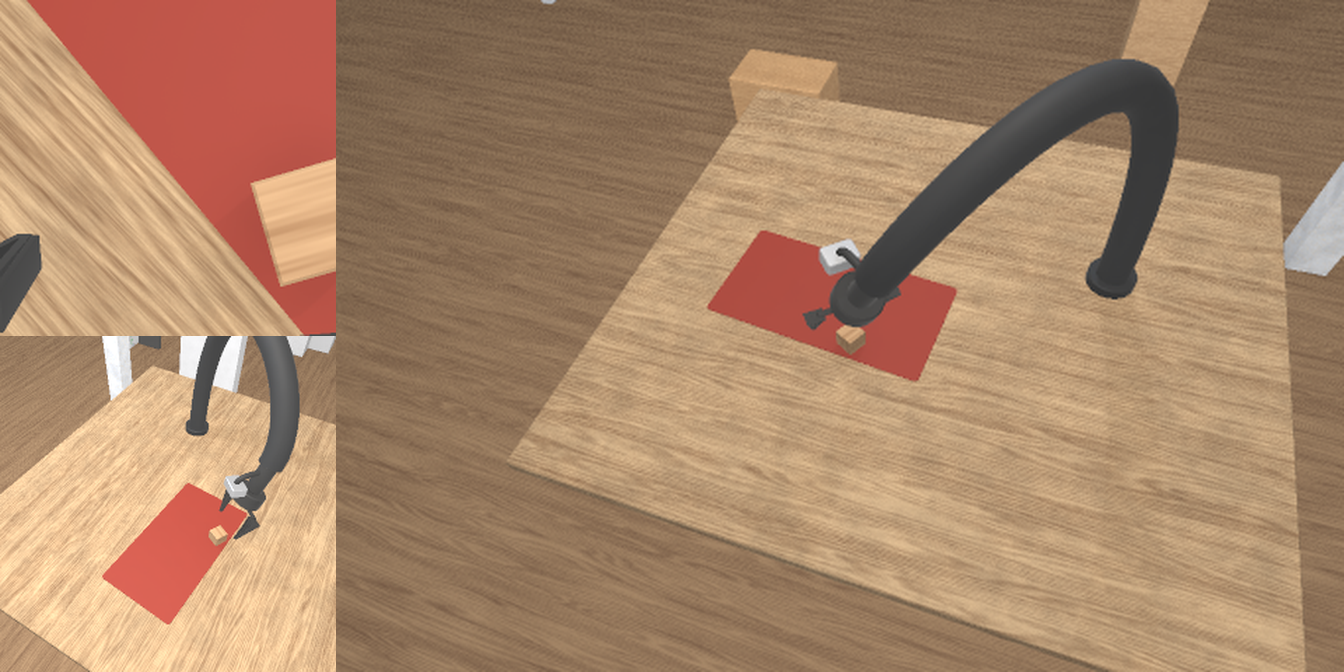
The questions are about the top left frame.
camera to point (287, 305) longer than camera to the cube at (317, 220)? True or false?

true

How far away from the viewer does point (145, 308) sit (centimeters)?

23.3 cm

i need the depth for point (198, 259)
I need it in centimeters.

23.1 cm

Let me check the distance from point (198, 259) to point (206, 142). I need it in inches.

1.9 in

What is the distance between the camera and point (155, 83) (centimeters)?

24.2 cm

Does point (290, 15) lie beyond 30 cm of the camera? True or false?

false

